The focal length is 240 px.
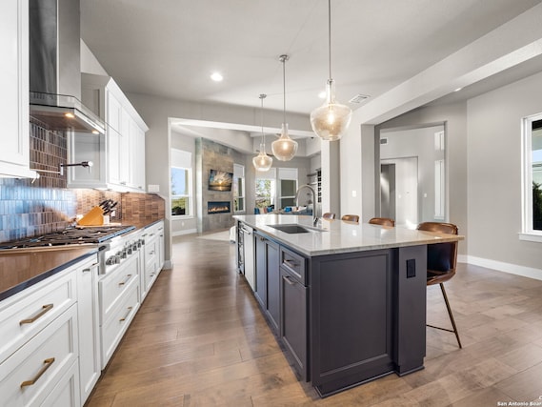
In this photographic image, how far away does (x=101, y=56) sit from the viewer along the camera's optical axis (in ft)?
9.58

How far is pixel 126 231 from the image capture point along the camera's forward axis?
6.92 feet

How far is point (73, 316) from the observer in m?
1.20

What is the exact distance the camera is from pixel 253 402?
1363mm

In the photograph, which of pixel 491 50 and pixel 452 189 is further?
pixel 452 189

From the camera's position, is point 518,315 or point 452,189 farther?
point 452,189

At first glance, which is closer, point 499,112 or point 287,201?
point 499,112

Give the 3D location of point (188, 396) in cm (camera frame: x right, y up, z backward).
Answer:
(-48, -112, -142)

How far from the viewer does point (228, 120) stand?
4566mm

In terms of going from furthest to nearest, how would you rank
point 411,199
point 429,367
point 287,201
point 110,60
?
point 287,201, point 411,199, point 110,60, point 429,367

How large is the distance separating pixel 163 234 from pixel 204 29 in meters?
2.83

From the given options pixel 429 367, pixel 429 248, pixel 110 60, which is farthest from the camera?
pixel 110 60

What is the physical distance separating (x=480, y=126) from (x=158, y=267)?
218 inches

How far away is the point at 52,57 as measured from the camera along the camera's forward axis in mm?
1691

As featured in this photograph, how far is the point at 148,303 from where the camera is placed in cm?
268

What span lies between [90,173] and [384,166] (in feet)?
24.7

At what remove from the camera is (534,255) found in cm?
337

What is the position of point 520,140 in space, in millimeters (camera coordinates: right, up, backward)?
(3647, 919, -3493)

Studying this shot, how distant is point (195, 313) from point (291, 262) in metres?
1.46

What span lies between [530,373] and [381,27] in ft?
9.99

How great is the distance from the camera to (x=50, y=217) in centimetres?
203

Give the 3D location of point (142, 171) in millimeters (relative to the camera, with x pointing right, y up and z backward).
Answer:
(-1962, 496, -3733)

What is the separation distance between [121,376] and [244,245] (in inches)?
70.9
